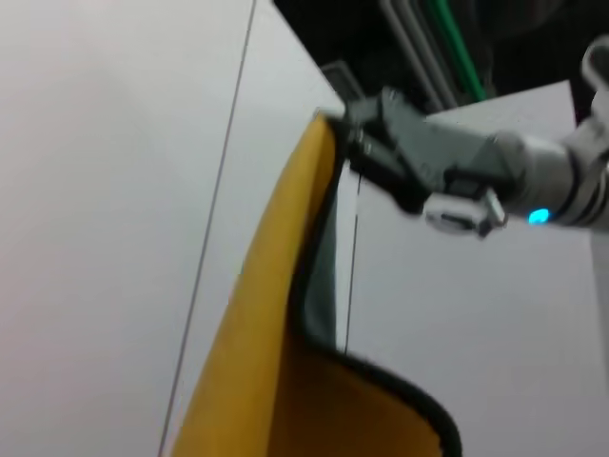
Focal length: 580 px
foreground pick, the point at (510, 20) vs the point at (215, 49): point at (215, 49)
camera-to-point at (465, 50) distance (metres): 2.72
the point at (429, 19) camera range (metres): 2.56
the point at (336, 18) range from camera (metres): 2.65
